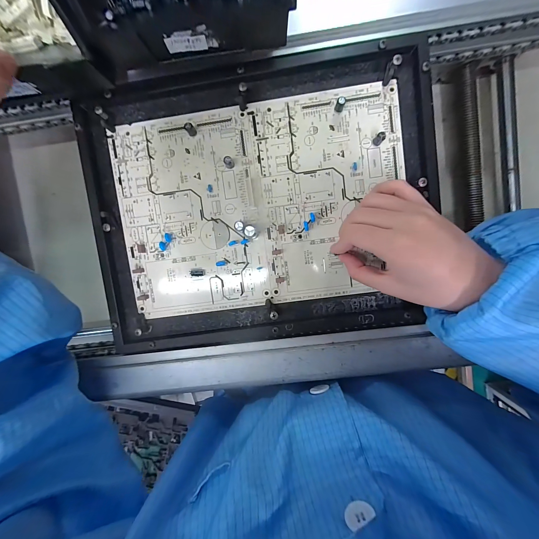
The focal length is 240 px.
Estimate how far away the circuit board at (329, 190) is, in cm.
23.5
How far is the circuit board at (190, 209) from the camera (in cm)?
23.9
